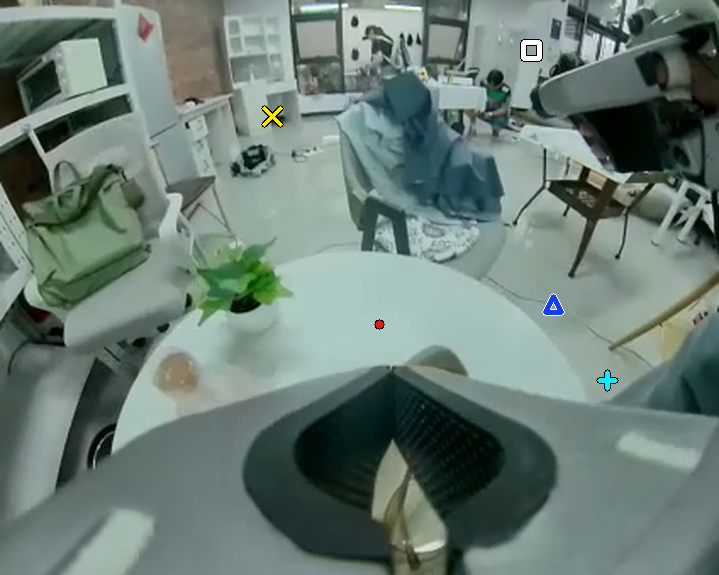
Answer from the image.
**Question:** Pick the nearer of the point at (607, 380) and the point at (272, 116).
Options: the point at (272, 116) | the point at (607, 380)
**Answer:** the point at (607, 380)

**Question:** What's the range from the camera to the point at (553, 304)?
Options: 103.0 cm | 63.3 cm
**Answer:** 103.0 cm

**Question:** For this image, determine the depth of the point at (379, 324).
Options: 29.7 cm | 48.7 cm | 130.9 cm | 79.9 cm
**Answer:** 29.7 cm

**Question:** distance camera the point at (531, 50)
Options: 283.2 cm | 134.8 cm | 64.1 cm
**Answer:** 283.2 cm

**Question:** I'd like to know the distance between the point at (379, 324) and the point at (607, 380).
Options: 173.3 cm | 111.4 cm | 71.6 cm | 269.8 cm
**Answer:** 111.4 cm

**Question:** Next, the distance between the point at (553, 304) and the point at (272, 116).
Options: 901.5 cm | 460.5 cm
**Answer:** 460.5 cm

